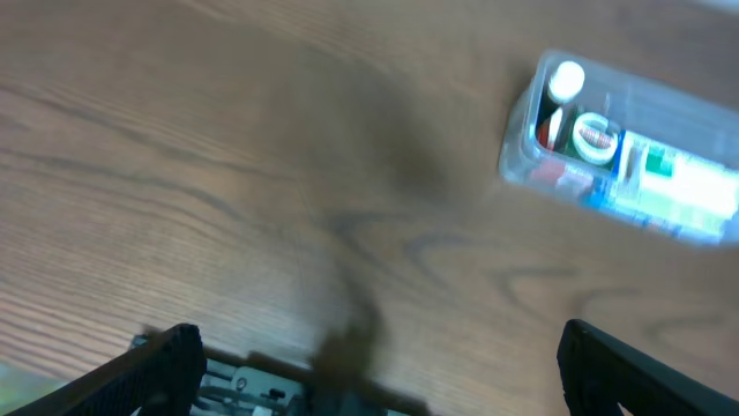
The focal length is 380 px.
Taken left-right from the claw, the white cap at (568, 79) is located 8.1 in to the right.
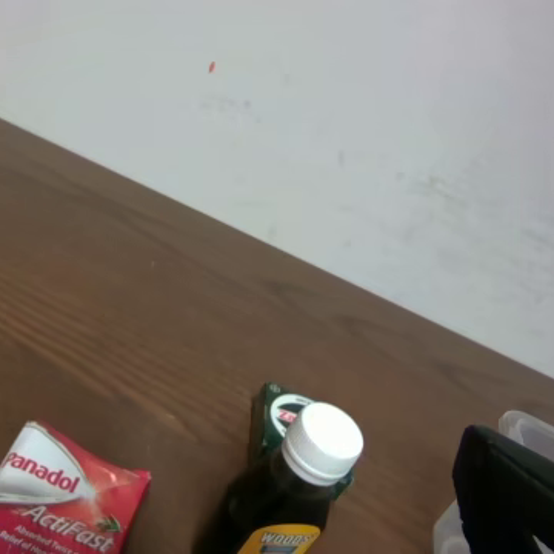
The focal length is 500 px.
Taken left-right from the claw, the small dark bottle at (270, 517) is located 1.1 in to the right.
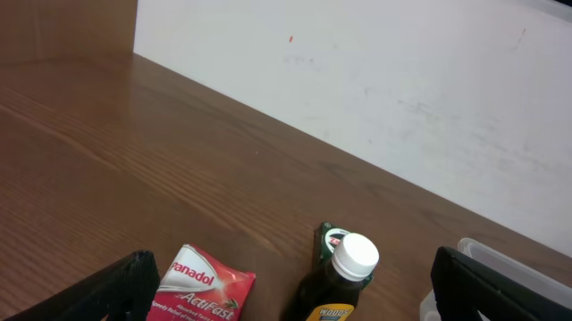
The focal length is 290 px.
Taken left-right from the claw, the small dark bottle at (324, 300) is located 1.1 in to the right.
